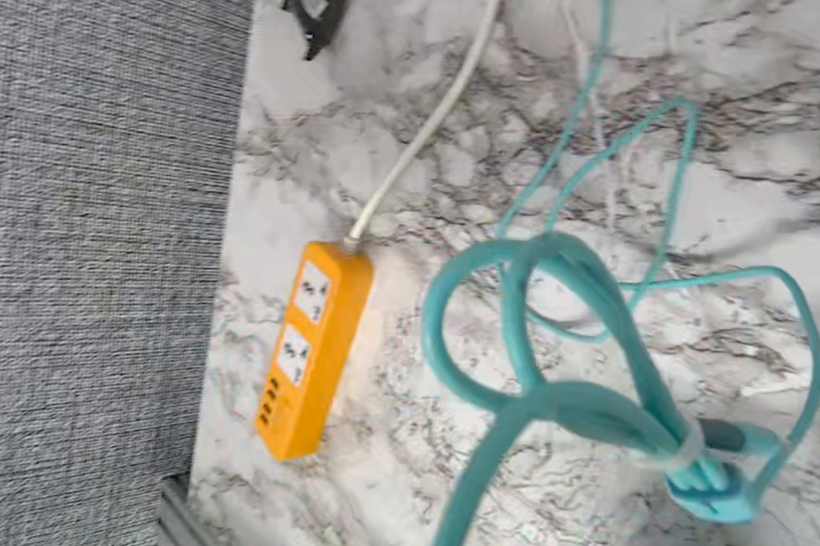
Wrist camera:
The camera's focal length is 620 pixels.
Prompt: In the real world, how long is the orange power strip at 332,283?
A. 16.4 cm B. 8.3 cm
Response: A

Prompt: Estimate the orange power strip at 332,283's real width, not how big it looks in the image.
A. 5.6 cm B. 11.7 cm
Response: A

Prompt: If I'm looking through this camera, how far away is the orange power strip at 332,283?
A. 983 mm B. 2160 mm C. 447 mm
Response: C

